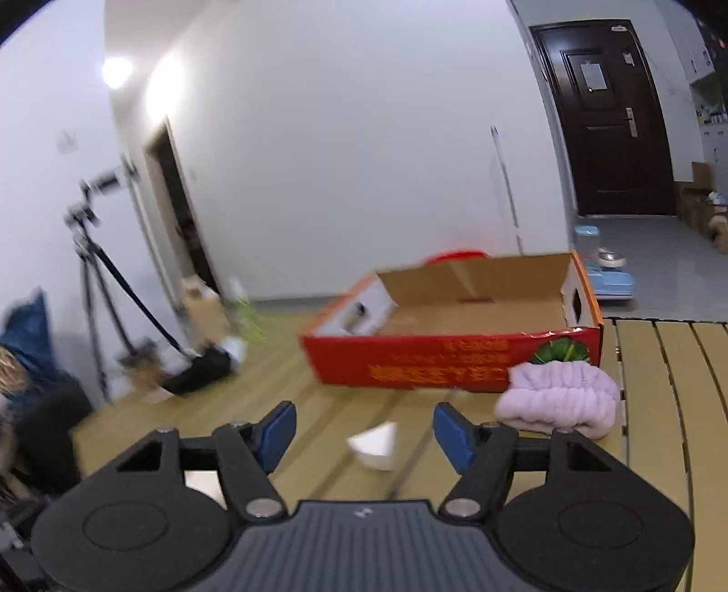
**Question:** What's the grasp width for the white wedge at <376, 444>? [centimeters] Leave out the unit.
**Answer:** 4.0

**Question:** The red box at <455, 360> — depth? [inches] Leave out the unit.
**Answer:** 11.7

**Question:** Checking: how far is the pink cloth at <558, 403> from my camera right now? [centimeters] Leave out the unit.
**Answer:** 20.6

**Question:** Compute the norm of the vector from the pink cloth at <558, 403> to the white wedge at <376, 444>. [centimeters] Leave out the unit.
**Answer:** 14.4

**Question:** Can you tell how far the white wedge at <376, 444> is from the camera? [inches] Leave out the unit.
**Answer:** 10.3

